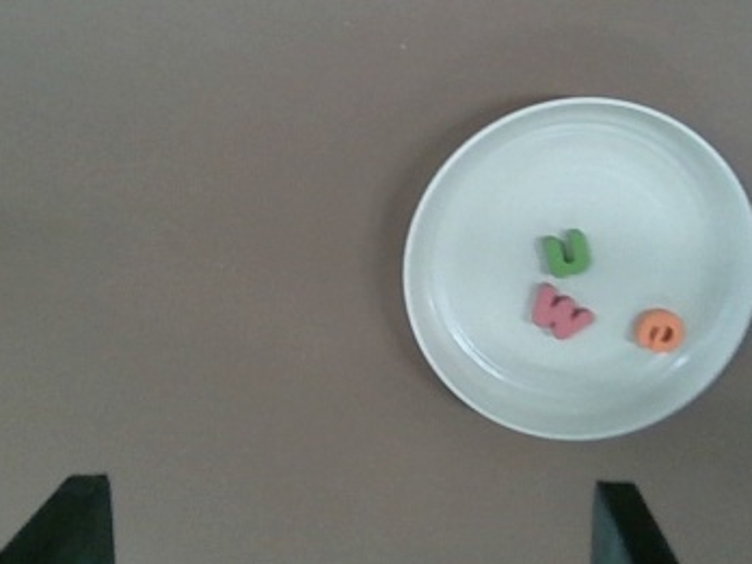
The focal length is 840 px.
Operator: left shift needed to align gripper with the plate near (x=517, y=364)?
(A) No
(B) Yes
Robot: A
Operator: What distance along the pointing axis separates the jaws from the plate near (x=517, y=364)?
(A) 20.8 centimetres
(B) 51.0 centimetres
(C) 32.6 centimetres
Robot: C
